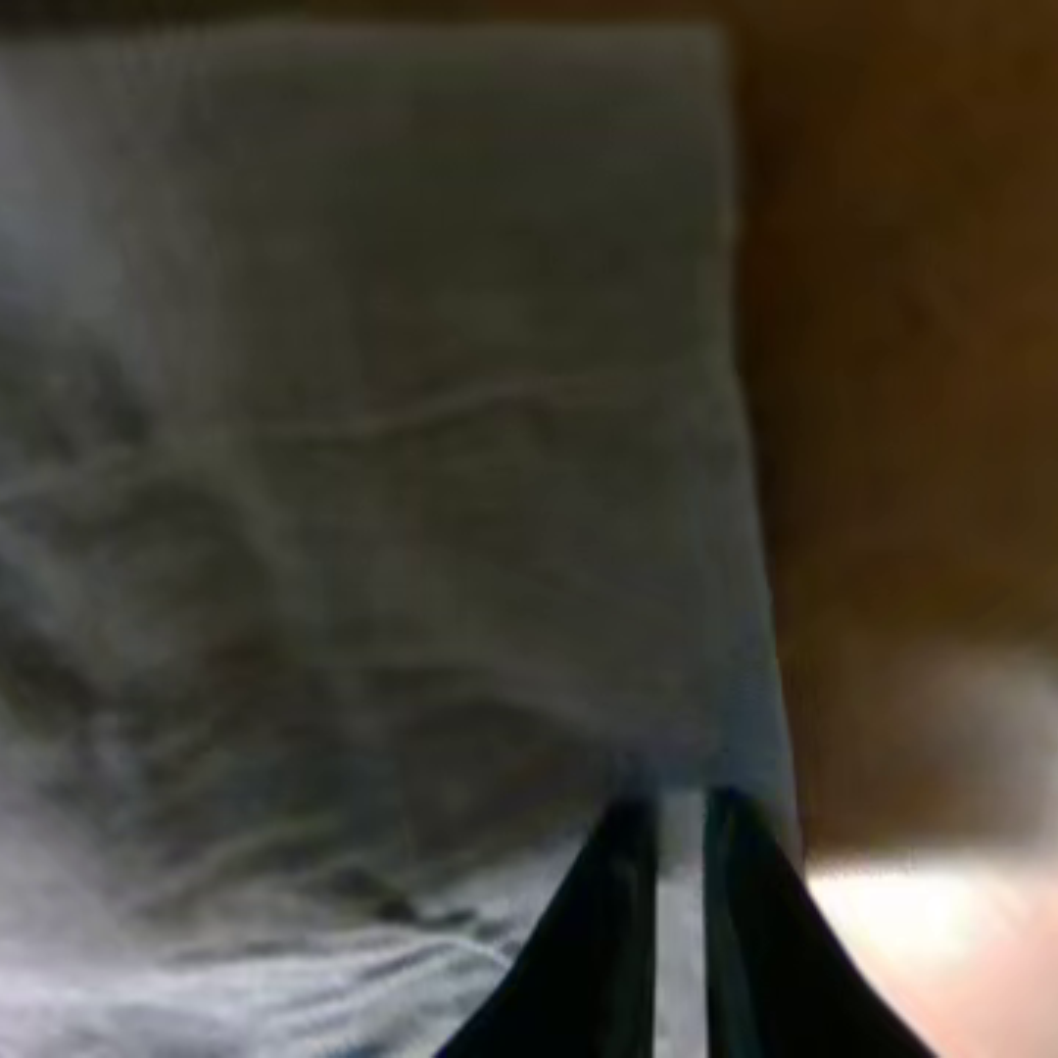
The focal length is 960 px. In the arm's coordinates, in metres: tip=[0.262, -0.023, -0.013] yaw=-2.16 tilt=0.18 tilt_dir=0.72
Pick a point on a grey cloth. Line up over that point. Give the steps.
Grey cloth: at (254, 589)
Spot straight below the gripper: (675, 860)
Offset right in the image ≈ -0.043 m
Offset up in the image ≈ 0.027 m
Image right, in the arm's axes = (cos(yaw), sin(yaw)) = (cos(-2.16), sin(-2.16)) = (-0.556, -0.831)
Image up, in the arm's axes = (-sin(yaw), cos(yaw)) = (0.831, -0.556)
Move = offset right × image right + offset up × image up = -0.043 × (-0.556, -0.831) + 0.027 × (0.831, -0.556) = (0.046, 0.021) m
Goal = tip + move = (0.262, -0.023) + (0.046, 0.021) = (0.308, -0.002) m
Distance to move = √(0.046² + 0.021²) = 0.051 m
Lined up already (within 0.02 m)? 0.051 ≥ 0.02, so no
